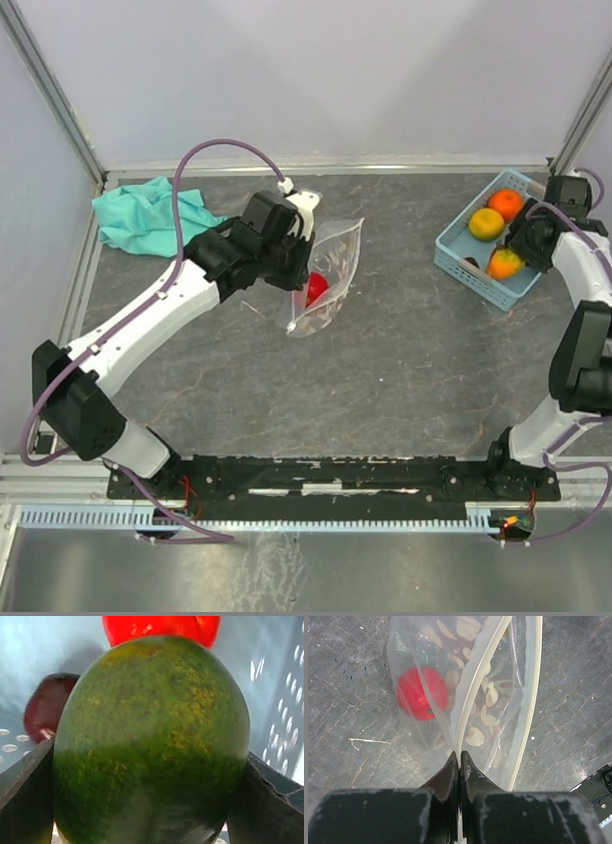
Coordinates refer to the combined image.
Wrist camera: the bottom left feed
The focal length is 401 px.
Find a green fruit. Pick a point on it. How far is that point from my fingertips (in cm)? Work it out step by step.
Where the fingertips would meet: at (141, 745), depth ≈ 14.9 cm
Green fruit: at (148, 709), depth ≈ 9.9 cm
Ahead = object depth - fingertip depth = 9.9 - 14.9 = -5.0 cm
Right of the fingertips ≈ 0.2 cm
Down from the fingertips ≈ -1.5 cm
Straight-line distance = sqrt(ahead^2 + right^2 + down^2) = sqrt((-5.0)^2 + 0.2^2 + (-1.5)^2) = 5.2 cm
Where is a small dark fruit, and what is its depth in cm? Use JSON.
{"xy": [49, 704], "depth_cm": 22.4}
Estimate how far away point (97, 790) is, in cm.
10.4
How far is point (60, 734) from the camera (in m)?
0.12
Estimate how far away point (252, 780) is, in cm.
10.7
